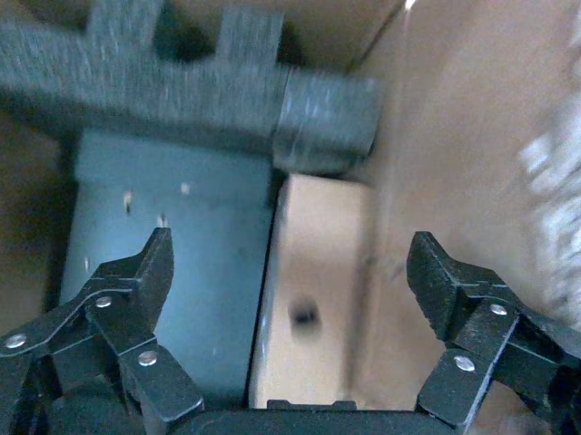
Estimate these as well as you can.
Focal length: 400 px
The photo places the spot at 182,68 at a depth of 9.4 inches.
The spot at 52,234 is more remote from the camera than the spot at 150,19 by 4.7 inches.
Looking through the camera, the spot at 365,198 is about 9.7 inches away.
